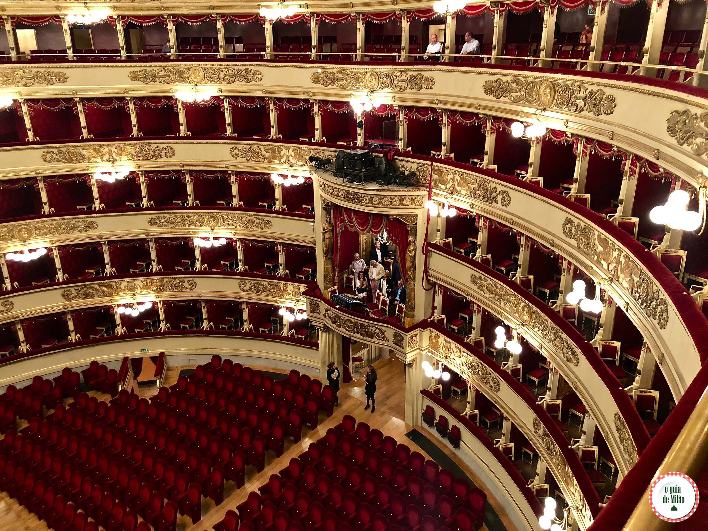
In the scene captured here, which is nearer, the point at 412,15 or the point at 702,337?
the point at 702,337

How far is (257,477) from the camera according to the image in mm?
17734

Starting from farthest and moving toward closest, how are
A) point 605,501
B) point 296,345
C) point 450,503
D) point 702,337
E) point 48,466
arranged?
point 296,345, point 48,466, point 450,503, point 605,501, point 702,337

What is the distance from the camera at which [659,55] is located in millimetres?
10406

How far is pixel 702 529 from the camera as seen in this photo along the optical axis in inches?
100.0

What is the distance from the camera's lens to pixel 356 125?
2291 cm

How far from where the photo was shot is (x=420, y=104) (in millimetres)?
16953

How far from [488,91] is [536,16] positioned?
4.93 meters

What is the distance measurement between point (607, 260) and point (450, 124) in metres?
8.55

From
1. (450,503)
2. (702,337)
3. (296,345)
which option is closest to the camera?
(702,337)

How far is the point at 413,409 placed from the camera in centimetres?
1950

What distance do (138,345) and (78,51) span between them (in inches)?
463

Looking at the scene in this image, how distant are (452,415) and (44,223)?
639 inches

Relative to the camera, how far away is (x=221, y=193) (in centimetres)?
2455

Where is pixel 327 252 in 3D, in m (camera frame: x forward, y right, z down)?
(20.20, -0.94, -0.47)

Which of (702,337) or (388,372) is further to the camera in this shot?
(388,372)

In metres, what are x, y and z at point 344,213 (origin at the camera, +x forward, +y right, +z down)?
(19.27, -0.31, -1.76)

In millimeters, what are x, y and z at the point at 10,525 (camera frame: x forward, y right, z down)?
(16281, -9845, 7460)

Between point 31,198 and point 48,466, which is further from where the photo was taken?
point 31,198

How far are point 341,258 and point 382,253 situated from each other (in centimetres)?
165

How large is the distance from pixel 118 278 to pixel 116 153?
15.9 ft

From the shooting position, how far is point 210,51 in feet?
74.1

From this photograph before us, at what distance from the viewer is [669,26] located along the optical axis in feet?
44.5
